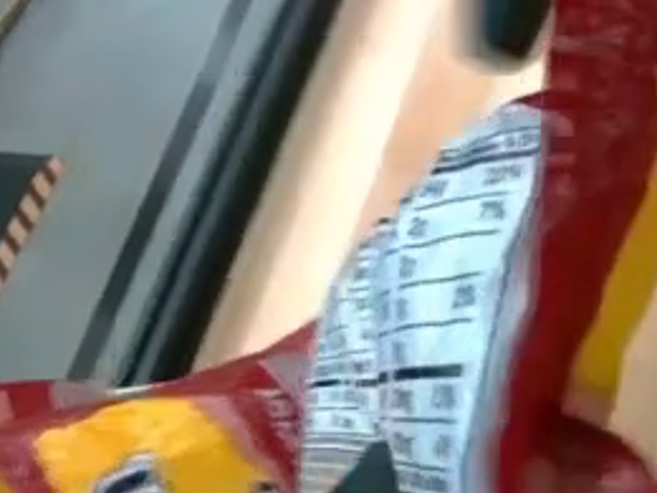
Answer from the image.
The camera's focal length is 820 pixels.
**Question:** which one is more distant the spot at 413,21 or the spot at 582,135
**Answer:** The spot at 413,21.

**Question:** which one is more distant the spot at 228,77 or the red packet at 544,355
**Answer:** The spot at 228,77.

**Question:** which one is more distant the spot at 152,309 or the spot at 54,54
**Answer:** The spot at 54,54.

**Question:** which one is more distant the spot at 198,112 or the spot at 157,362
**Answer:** The spot at 198,112.

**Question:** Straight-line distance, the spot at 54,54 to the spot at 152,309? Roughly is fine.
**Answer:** 218 cm.

